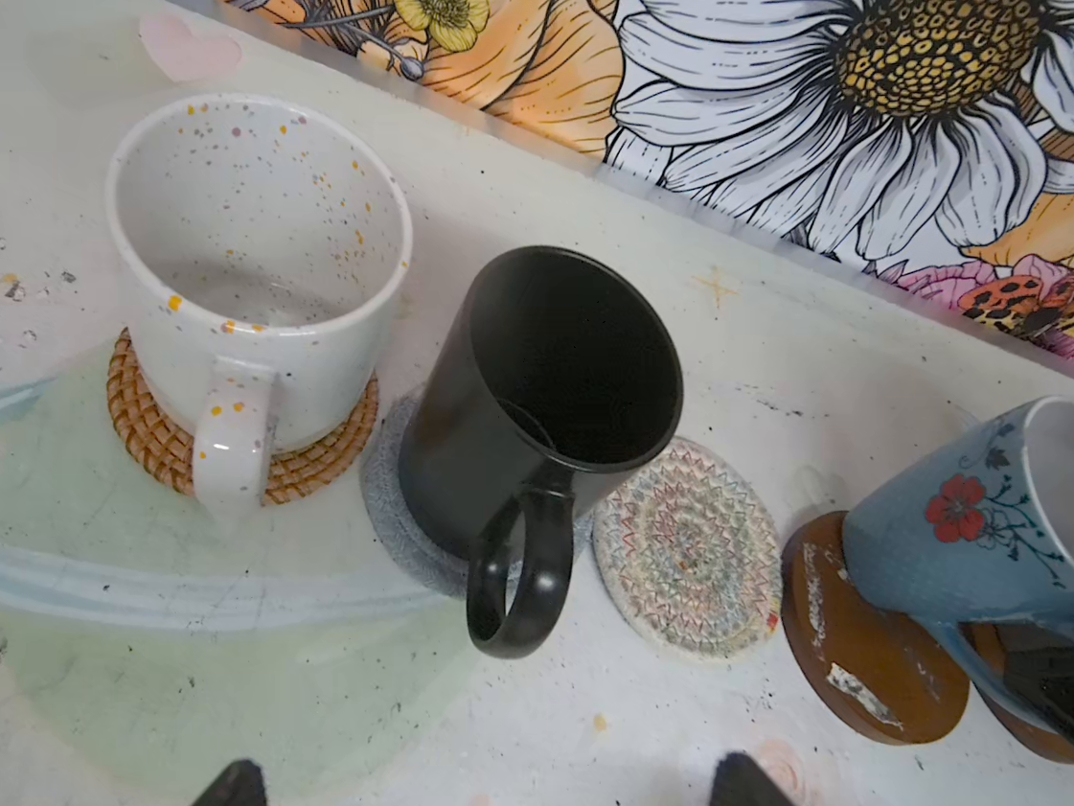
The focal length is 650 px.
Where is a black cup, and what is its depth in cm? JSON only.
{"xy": [507, 437], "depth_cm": 19.6}
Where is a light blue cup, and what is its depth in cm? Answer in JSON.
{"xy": [1024, 529], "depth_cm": 24.4}
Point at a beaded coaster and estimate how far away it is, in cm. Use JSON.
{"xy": [685, 537], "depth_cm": 31.5}
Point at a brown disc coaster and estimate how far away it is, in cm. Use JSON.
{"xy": [883, 677], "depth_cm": 31.3}
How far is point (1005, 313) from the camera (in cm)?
53.7
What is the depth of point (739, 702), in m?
0.29
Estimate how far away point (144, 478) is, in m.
0.25
